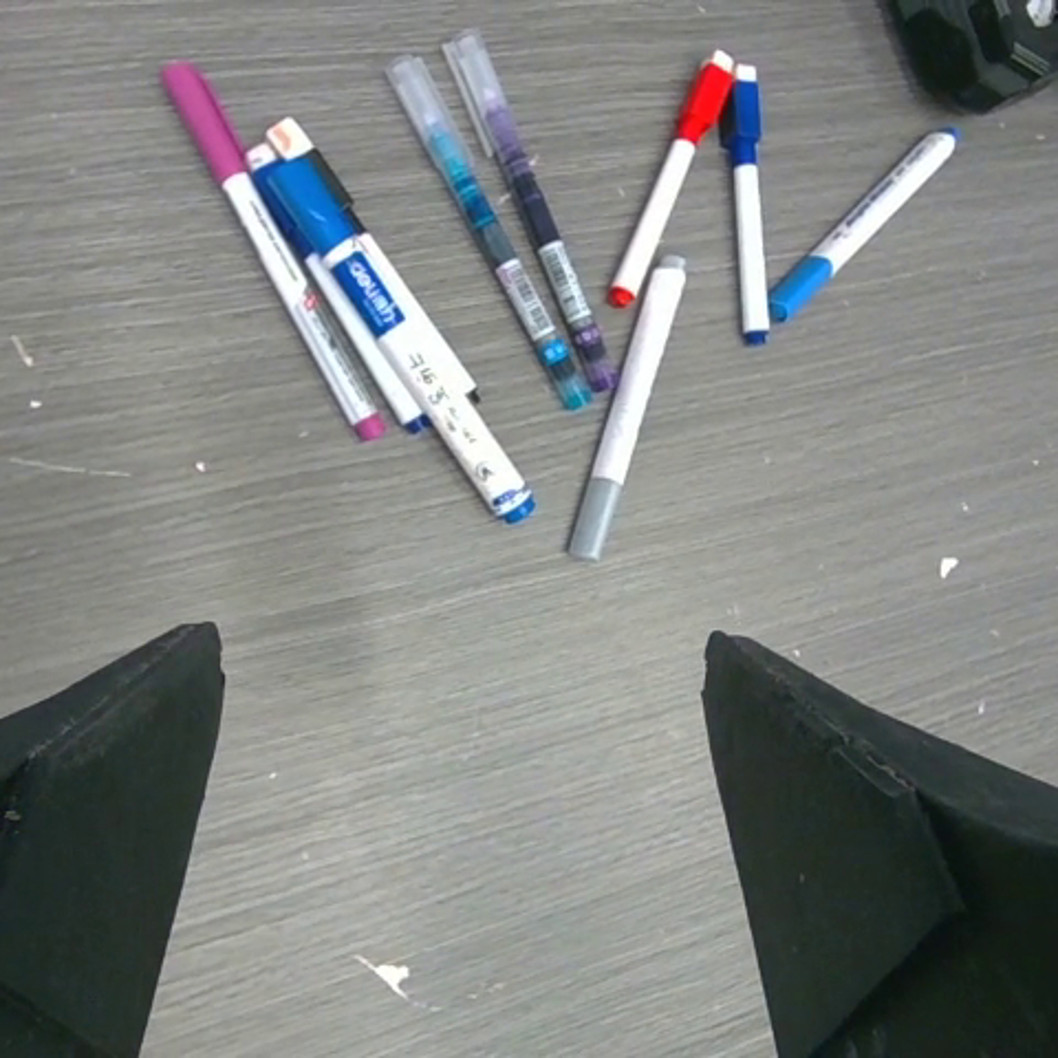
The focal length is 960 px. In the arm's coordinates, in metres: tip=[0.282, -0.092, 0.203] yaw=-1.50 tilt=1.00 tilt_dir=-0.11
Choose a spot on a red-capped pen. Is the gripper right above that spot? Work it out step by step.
Red-capped pen: pixel (706, 100)
Going straight down, the gripper lands at: (318, 640)
Offset right in the image ~ 0.143 m
Offset up in the image ~ 0.208 m
Image right, in the arm's axes = (cos(yaw), sin(yaw)) = (cos(-1.50), sin(-1.50)) = (0.071, -0.997)
Image up, in the arm's axes = (-sin(yaw), cos(yaw)) = (0.997, 0.071)
Move = offset right * image right + offset up * image up = 0.143 * (0.071, -0.997) + 0.208 * (0.997, 0.071) = (0.218, -0.128) m
New position = tip + move = (0.282, -0.092) + (0.218, -0.128) = (0.500, -0.220) m
Length of the move = sqrt(0.218**2 + (-0.128)**2) = 0.253 m
Lined up (within 0.02 m)? 0.253 >= 0.02, so no
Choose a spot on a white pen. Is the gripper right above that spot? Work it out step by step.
White pen: pixel (666, 276)
Going straight down, the gripper lands at: (318, 640)
Offset right in the image ~ 0.127 m
Offset up in the image ~ 0.137 m
Image right, in the arm's axes = (cos(yaw), sin(yaw)) = (cos(-1.50), sin(-1.50)) = (0.071, -0.997)
Image up, in the arm's axes = (-sin(yaw), cos(yaw)) = (0.997, 0.071)
Move = offset right * image right + offset up * image up = 0.127 * (0.071, -0.997) + 0.137 * (0.997, 0.071) = (0.146, -0.117) m
New position = tip + move = (0.282, -0.092) + (0.146, -0.117) = (0.428, -0.209) m
Length of the move = sqrt(0.146**2 + (-0.117)**2) = 0.187 m
Lined up (within 0.02 m)? 0.187 >= 0.02, so no
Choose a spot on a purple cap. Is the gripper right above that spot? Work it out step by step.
Purple cap: pixel (186, 89)
Going straight down, the gripper lands at: (318, 640)
Offset right in the image ~ -0.050 m
Offset up in the image ~ 0.184 m
Image right, in the arm's axes = (cos(yaw), sin(yaw)) = (cos(-1.50), sin(-1.50)) = (0.071, -0.997)
Image up, in the arm's axes = (-sin(yaw), cos(yaw)) = (0.997, 0.071)
Move = offset right * image right + offset up * image up = -0.050 * (0.071, -0.997) + 0.184 * (0.997, 0.071) = (0.180, 0.063) m
New position = tip + move = (0.282, -0.092) + (0.180, 0.063) = (0.462, -0.029) m
Length of the move = sqrt(0.180**2 + 0.063**2) = 0.191 m
Lined up (within 0.02 m)? 0.191 >= 0.02, so no
